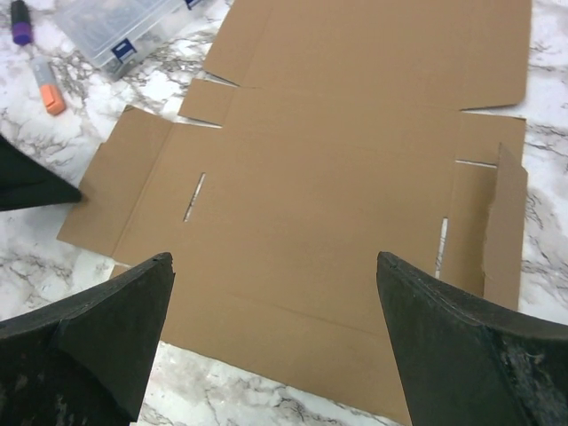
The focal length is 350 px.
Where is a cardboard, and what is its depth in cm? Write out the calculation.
Position in the image: (342, 155)
Edges: (85, 202), (522, 213)
Span in the image = sqrt((522 - 85)^2 + (213 - 202)^2) = 437 px
Actual span ≈ 45.8 cm
Distance from the camera = focal length * actual span / span in the image = 350 * 45.8 / 437 = 36.7 cm
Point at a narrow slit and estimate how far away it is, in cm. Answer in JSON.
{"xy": [201, 177], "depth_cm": 39.1}
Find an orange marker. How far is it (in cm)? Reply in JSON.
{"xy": [54, 102], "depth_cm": 46.7}
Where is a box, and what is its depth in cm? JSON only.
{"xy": [115, 33], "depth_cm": 44.5}
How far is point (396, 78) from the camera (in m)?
0.390
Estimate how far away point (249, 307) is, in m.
0.327
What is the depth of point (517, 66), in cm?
36.7
